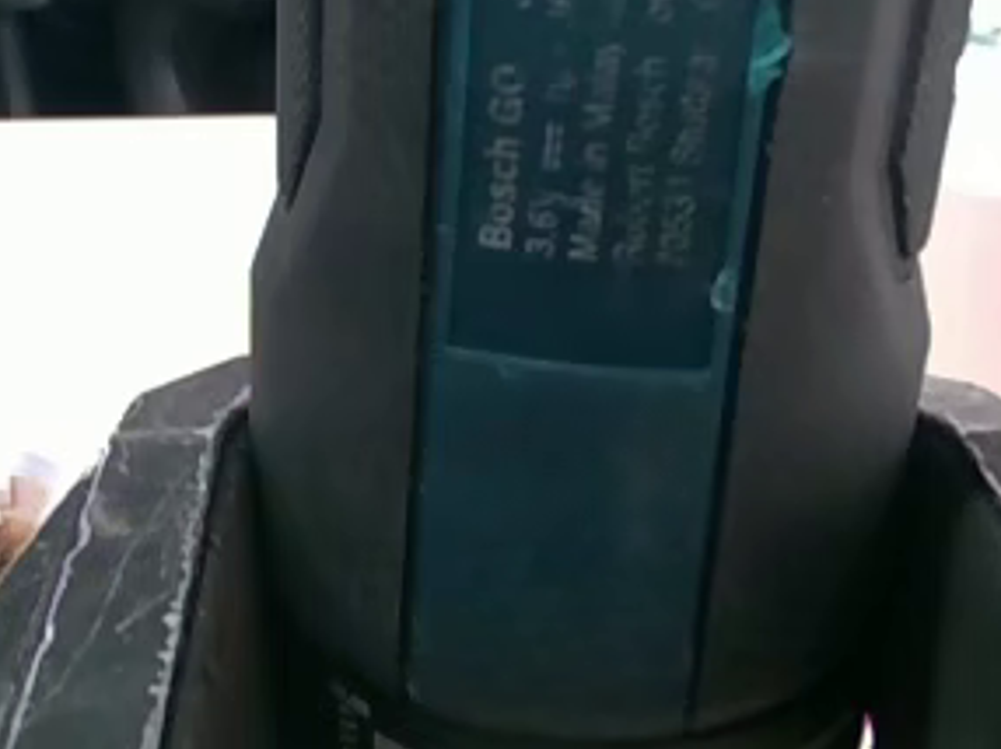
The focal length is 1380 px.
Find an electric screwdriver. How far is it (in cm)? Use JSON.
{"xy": [624, 8], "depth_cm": 5.9}
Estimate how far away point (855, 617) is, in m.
0.075
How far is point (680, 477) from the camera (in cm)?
6.5
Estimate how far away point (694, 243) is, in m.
0.062
